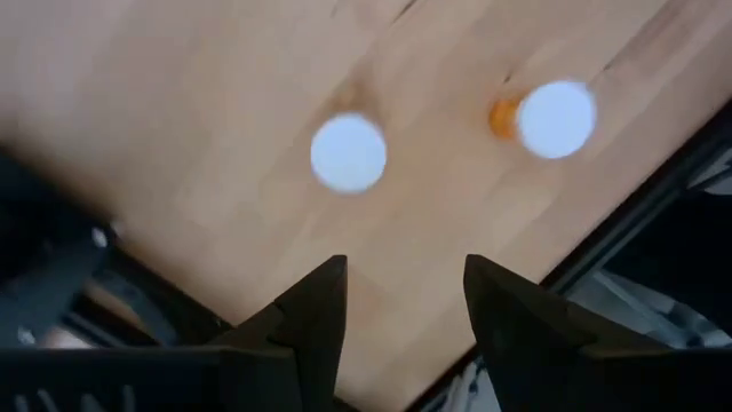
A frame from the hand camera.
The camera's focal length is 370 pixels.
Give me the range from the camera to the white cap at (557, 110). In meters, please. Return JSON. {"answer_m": 0.216}
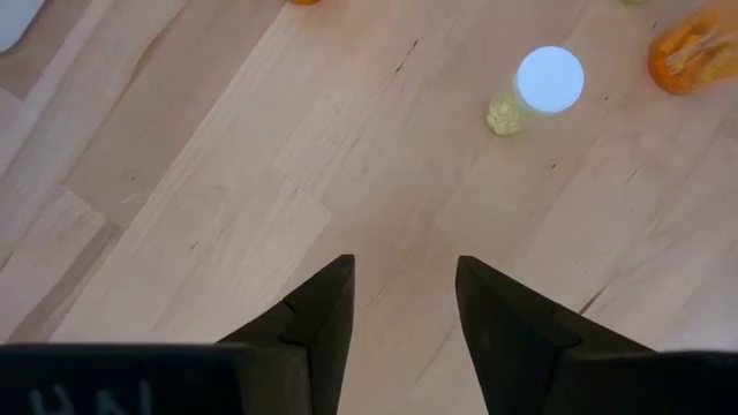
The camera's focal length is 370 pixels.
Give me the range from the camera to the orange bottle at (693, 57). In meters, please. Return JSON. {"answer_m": 0.194}
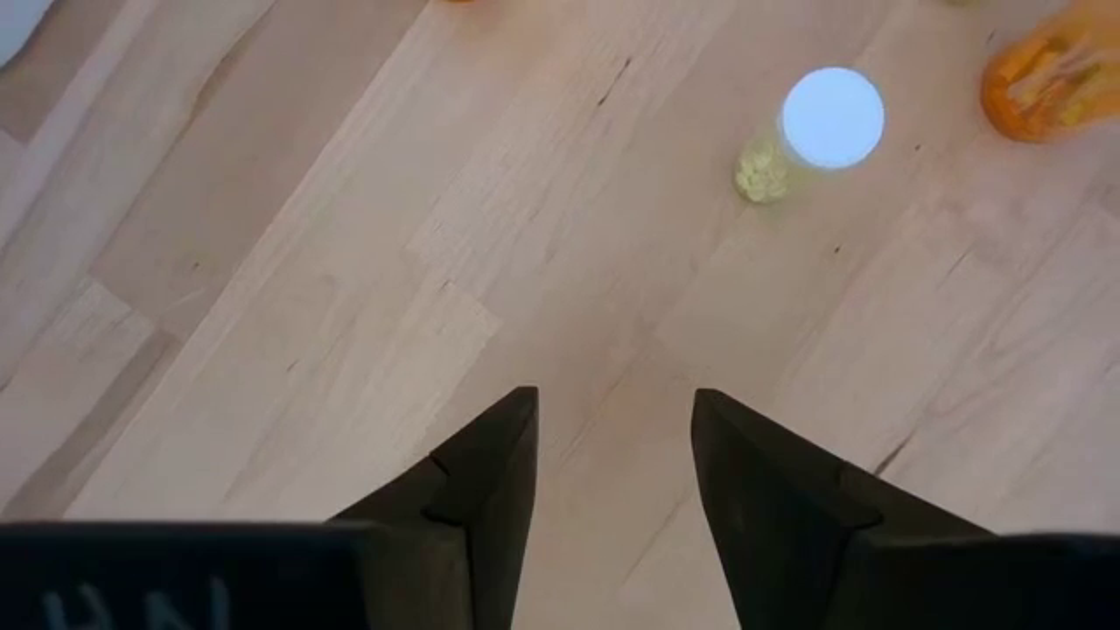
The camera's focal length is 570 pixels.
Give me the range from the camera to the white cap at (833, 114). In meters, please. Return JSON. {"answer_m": 0.147}
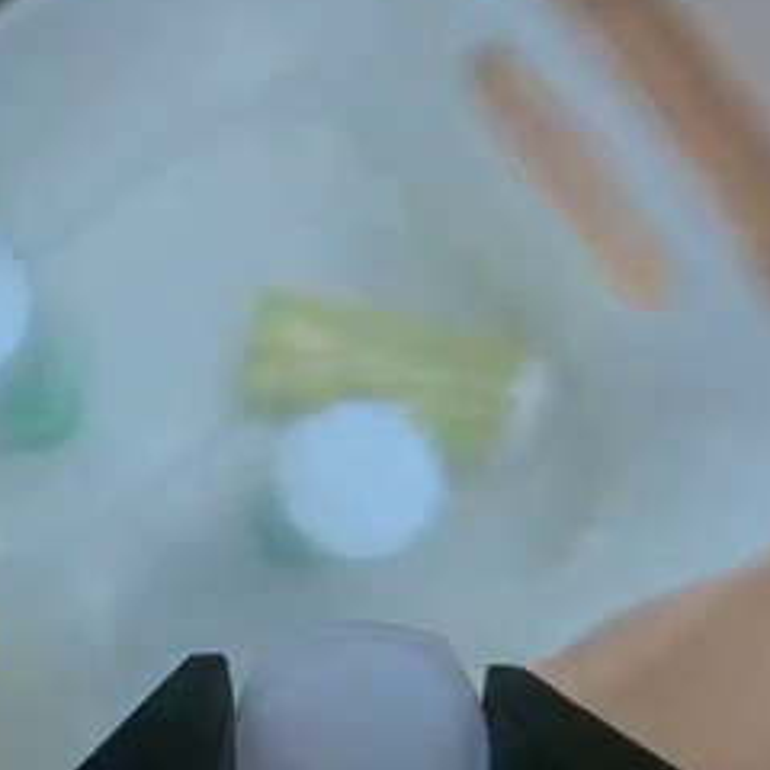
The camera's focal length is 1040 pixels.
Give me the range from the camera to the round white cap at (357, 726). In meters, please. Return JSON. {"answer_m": 0.099}
